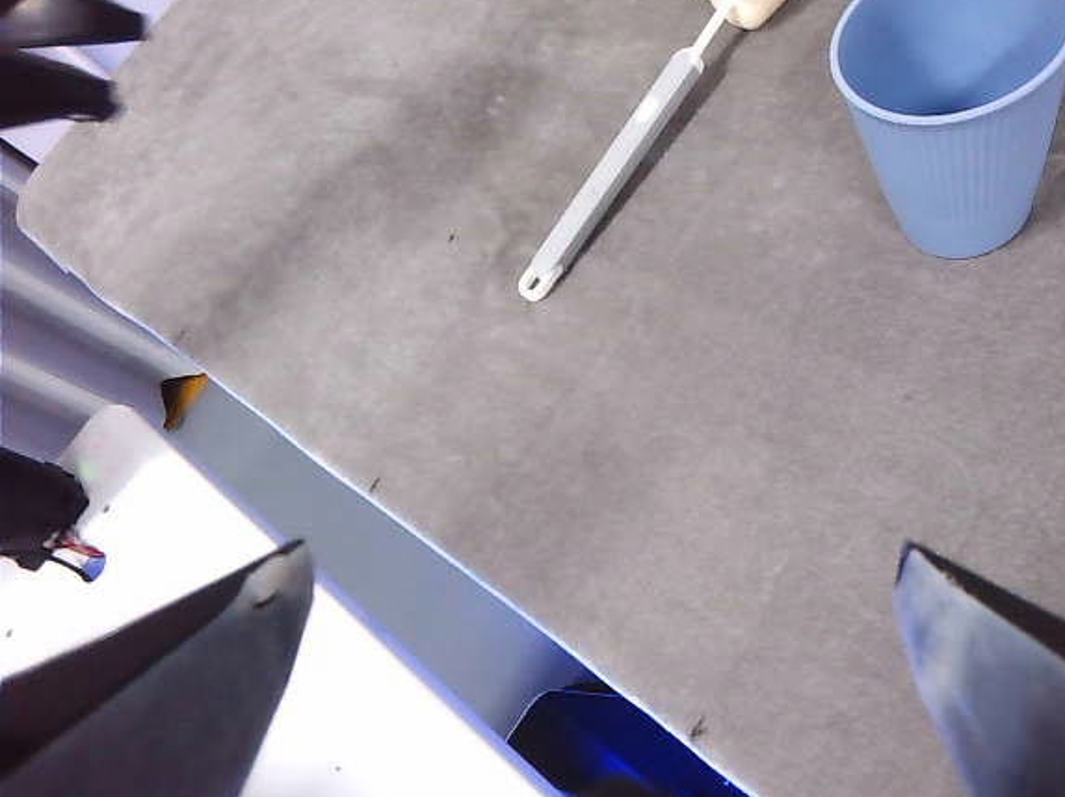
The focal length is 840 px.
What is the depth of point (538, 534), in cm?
40.3
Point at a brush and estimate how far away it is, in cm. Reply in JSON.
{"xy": [614, 171], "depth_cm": 45.2}
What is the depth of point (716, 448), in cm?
38.4
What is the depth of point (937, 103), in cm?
35.7
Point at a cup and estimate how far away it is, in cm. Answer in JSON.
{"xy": [958, 97], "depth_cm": 35.5}
